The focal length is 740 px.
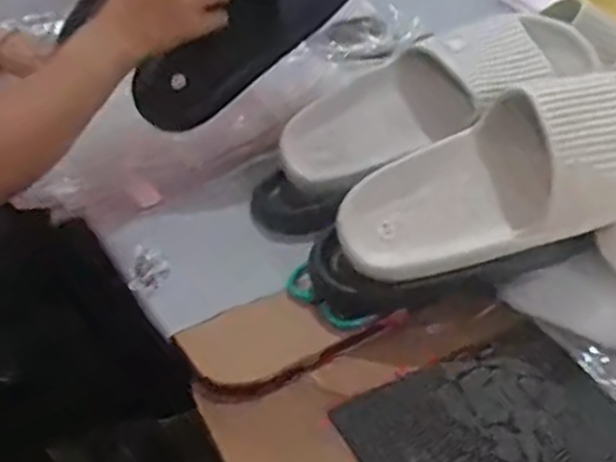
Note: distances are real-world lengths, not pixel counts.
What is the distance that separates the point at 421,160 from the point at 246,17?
23.1cm

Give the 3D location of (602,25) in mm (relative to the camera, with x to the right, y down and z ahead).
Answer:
(275, -192, 681)

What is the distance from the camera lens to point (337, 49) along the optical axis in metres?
0.858

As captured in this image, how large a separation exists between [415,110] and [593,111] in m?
0.176

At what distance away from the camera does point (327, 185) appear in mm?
658

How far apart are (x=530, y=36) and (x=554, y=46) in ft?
0.071

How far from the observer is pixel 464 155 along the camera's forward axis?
0.547m

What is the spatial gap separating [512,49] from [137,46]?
0.308 m

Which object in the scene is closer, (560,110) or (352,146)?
(560,110)

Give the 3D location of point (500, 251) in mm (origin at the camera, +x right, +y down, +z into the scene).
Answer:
(141, 15, 534)

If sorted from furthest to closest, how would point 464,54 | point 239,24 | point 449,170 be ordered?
point 239,24
point 464,54
point 449,170

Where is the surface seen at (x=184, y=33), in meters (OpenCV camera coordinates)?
(-0.107, -0.170, 0.651)

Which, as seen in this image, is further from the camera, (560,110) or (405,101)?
(405,101)

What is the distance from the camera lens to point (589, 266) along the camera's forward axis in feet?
1.853

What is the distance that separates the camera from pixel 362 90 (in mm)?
648

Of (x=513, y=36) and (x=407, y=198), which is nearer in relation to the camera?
(x=407, y=198)

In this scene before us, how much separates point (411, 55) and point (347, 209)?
15.8 centimetres

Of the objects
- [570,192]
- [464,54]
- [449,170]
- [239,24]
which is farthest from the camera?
[239,24]

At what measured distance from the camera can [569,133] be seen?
49.5 cm

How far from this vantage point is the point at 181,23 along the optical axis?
0.633 meters

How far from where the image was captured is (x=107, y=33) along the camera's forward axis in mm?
571

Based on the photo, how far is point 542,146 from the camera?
0.498 m

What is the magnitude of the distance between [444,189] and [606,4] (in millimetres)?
510
